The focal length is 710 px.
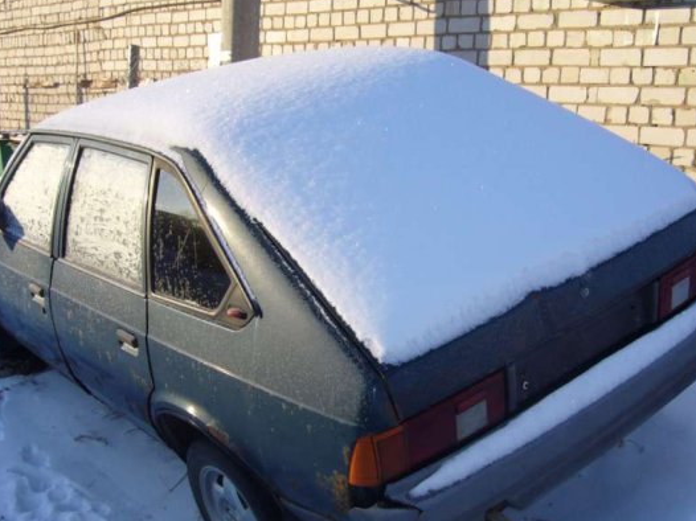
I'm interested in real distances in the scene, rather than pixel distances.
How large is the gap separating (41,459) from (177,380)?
1304mm

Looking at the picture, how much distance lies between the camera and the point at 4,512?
112 inches

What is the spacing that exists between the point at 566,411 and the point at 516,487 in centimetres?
26

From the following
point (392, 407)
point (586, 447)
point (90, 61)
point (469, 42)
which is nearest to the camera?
point (392, 407)

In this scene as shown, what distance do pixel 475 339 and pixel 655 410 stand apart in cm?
88

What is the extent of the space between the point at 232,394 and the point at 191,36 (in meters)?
7.59

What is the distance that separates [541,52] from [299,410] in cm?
436

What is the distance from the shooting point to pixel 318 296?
191cm

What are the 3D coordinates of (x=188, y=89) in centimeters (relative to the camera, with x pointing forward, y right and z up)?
(285, -64, 68)

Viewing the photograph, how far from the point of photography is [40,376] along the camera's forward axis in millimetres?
4064

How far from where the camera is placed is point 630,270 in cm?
226

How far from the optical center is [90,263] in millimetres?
2844

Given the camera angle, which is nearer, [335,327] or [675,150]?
[335,327]

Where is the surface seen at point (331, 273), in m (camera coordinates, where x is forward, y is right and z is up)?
(1.93, -0.04, -0.03)

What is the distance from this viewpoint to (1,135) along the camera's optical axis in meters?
8.28

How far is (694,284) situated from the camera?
2536 millimetres

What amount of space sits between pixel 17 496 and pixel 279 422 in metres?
1.62

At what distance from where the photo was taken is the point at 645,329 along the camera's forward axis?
7.74 ft

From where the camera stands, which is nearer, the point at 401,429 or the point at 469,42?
the point at 401,429

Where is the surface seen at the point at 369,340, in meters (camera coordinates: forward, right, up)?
(1.80, 0.06, -0.20)

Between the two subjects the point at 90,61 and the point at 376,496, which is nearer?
the point at 376,496

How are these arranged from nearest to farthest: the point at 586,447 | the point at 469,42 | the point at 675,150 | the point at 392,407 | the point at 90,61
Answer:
the point at 392,407 → the point at 586,447 → the point at 675,150 → the point at 469,42 → the point at 90,61

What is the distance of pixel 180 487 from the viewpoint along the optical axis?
9.74 ft
